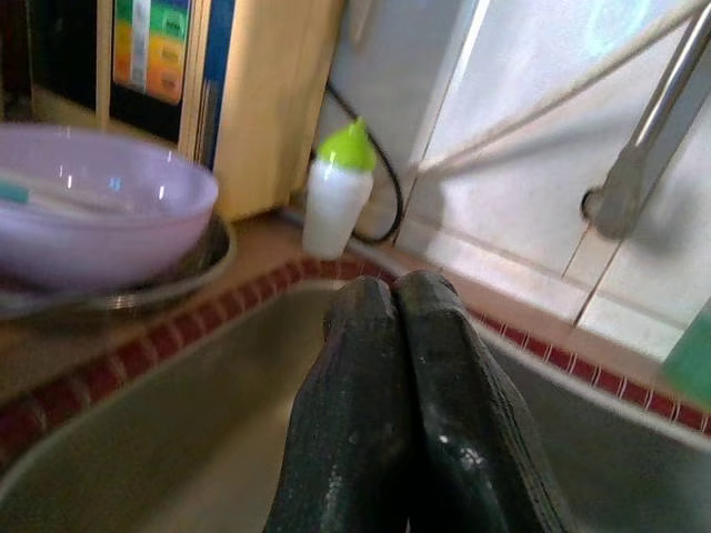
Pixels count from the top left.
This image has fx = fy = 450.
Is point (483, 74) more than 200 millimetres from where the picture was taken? yep
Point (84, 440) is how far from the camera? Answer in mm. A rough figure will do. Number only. 202
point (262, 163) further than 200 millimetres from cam yep
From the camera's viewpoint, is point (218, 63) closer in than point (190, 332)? nope
